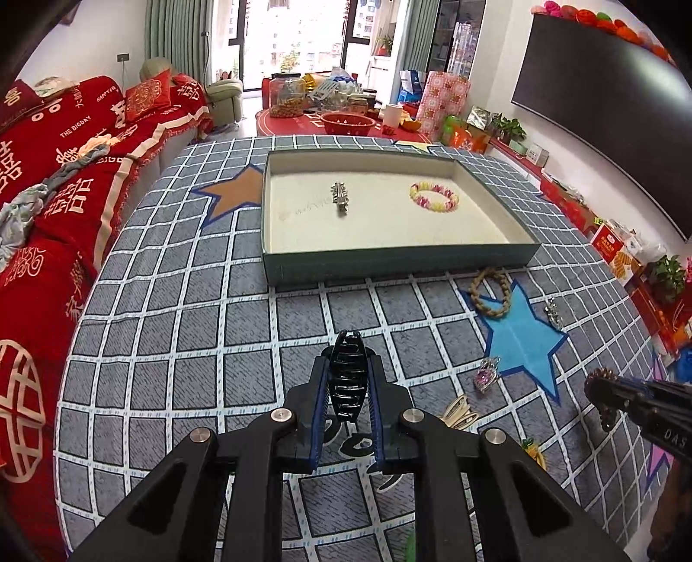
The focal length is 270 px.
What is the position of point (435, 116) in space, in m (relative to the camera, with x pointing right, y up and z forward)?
(0.839, 1.746, 2.084)

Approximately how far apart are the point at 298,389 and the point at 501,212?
332 millimetres

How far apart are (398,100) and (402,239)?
342.0cm

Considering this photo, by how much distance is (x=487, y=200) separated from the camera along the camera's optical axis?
0.321 meters

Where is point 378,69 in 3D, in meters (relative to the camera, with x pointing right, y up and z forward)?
(0.451, 3.472, 2.994)

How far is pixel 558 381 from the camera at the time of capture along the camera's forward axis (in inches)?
6.83

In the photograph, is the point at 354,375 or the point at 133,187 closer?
the point at 354,375

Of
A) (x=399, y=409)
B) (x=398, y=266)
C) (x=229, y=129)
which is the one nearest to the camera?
(x=399, y=409)

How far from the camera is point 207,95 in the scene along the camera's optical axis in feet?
4.965

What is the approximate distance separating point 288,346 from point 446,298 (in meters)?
0.135

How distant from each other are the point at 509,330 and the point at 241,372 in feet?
0.713

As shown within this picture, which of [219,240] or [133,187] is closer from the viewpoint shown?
[219,240]

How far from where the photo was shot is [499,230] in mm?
305

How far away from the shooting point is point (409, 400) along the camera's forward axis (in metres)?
0.089

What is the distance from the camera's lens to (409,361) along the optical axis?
178mm

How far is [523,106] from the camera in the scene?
146.0 cm

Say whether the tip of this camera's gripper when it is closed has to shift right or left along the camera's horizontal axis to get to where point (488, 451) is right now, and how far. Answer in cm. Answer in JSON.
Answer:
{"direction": "right", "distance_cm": 4.0}

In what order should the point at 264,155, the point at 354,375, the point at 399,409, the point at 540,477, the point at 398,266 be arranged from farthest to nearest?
the point at 264,155 > the point at 398,266 > the point at 354,375 > the point at 399,409 > the point at 540,477

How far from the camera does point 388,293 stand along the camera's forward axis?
0.703 ft

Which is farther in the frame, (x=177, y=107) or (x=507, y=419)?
(x=177, y=107)

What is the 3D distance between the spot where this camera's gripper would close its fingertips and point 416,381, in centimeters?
6.4

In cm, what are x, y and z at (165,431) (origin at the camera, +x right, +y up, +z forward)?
(-11.7, -8.6, 12.4)

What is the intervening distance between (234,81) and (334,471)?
3031 millimetres

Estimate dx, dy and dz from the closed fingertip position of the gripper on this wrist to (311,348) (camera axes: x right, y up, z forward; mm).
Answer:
(-25, -1, 46)

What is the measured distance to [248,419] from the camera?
140mm

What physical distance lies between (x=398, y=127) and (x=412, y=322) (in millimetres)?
1089

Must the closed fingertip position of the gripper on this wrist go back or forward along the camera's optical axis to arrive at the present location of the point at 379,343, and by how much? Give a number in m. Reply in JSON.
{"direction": "forward", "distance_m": 0.054}
